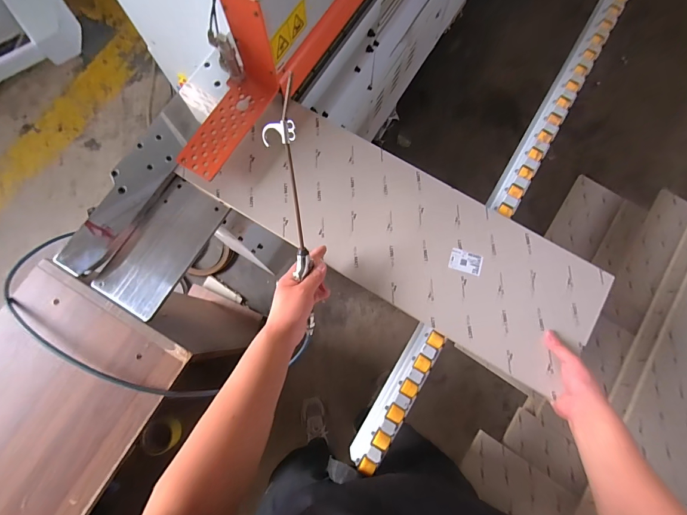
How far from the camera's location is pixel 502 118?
6.259 ft

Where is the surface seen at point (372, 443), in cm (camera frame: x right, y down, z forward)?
(5.0, 32.5, 59.7)

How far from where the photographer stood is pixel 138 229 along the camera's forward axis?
678mm

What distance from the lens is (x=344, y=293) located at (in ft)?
5.028

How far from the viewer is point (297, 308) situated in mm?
522

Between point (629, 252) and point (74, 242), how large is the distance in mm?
1512

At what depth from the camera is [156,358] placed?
0.622 m

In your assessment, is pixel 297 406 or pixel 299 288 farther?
pixel 297 406

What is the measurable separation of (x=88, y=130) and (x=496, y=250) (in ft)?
6.400

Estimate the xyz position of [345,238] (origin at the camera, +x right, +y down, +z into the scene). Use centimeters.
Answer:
(0.5, -3.6, 65.2)

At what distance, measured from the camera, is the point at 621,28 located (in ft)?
6.065

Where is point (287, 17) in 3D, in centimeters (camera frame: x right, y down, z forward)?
(-9.2, -39.7, 56.9)

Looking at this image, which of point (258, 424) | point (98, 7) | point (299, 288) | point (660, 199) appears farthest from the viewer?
point (98, 7)

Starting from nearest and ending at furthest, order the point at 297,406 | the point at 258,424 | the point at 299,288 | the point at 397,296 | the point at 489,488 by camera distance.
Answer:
the point at 258,424 → the point at 299,288 → the point at 397,296 → the point at 489,488 → the point at 297,406

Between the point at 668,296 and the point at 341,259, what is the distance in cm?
106.6

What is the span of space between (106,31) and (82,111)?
1.663ft

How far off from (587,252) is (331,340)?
102.1cm

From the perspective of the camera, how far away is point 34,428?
1.981 ft

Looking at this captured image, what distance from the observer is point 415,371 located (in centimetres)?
62.1

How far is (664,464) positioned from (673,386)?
20.9 cm

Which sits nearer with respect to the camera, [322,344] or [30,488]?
[30,488]

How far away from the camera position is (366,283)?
2.089 feet

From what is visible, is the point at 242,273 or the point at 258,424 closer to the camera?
the point at 258,424
